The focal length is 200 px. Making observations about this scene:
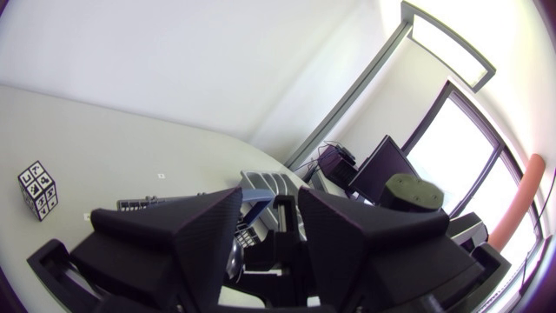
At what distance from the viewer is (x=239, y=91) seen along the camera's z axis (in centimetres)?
81.4

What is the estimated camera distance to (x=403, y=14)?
0.761 m

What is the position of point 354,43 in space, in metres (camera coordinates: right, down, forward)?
(0.546, -0.630, 1.071)

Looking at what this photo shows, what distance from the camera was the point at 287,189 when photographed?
815 mm

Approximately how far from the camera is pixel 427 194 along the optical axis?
131 millimetres

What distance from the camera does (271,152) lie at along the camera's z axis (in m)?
1.363

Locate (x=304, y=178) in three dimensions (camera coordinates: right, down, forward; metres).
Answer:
(0.294, 0.312, 1.640)

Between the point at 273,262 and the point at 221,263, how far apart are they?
0.076m

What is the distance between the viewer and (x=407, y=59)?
1859mm

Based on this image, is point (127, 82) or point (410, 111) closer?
point (127, 82)

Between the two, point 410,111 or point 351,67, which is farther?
point 410,111

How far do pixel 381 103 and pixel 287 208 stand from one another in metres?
2.329

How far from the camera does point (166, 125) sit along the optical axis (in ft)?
2.058

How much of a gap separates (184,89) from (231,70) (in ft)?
0.636

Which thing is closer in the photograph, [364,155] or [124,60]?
[124,60]

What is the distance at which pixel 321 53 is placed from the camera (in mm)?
959

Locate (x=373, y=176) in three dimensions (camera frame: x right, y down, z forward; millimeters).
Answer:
(731, 241, 1247)

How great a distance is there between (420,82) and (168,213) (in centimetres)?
261.7

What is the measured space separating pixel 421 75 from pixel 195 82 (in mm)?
2448

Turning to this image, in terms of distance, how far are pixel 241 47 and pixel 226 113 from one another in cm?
30.6

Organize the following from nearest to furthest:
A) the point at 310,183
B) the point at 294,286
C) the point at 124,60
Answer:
1. the point at 294,286
2. the point at 124,60
3. the point at 310,183

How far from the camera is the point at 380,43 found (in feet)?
4.211

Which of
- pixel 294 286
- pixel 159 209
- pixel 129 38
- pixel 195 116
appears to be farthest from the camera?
pixel 195 116
